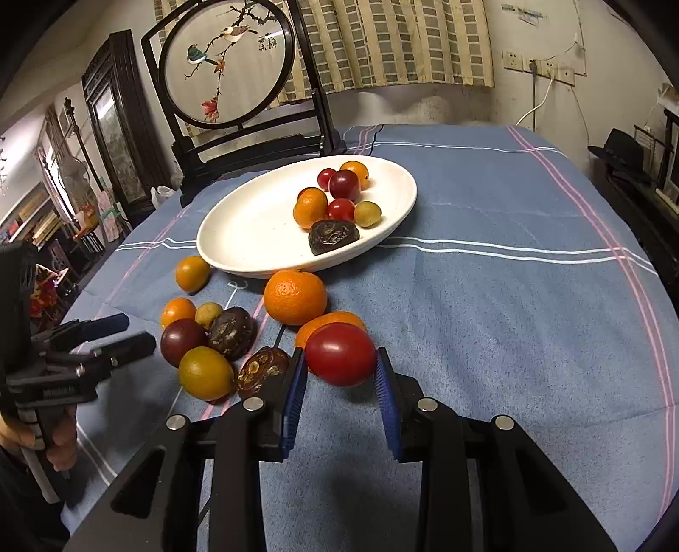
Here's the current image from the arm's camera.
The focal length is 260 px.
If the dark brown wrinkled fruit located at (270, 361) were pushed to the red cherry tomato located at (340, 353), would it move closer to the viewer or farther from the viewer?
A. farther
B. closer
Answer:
B.
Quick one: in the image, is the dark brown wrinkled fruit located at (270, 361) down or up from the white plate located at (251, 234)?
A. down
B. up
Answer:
A.
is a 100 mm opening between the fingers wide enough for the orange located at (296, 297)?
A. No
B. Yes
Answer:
B.
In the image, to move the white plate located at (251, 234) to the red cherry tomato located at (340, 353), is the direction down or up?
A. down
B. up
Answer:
A.
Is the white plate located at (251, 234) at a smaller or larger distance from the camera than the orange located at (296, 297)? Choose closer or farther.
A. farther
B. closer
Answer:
A.
